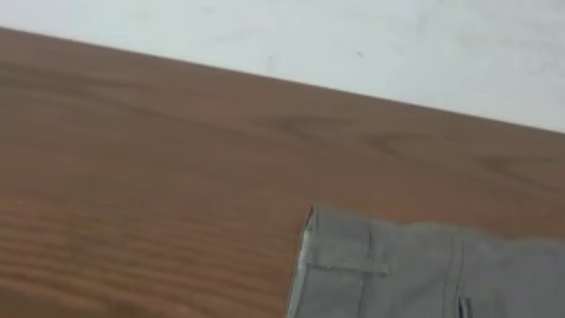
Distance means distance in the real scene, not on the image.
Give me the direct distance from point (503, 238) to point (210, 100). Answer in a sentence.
In the real scene, point (503, 238) and point (210, 100) are separated by 29.0 cm, point to point.
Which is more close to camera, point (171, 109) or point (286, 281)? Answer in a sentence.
Looking at point (171, 109) and point (286, 281), the camera sits closer to point (286, 281).
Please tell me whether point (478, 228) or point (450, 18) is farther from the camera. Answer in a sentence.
Out of point (478, 228) and point (450, 18), the one further from the camera is point (450, 18).
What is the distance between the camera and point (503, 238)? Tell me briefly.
The camera's distance to point (503, 238) comes out to 42.1 cm.
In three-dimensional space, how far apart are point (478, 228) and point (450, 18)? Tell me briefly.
From point (478, 228) to point (450, 18) it is 23.3 cm.
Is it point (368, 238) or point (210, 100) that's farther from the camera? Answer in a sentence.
Of the two, point (368, 238) and point (210, 100), the farther is point (210, 100).
